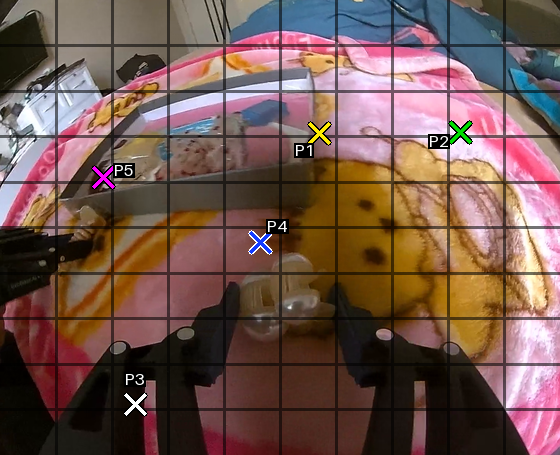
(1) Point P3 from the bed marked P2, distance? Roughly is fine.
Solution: 32 centimetres.
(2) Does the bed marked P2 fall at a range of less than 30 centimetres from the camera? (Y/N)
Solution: Y.
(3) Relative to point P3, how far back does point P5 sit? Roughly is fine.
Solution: 17 centimetres.
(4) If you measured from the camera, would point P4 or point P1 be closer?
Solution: Point P4.
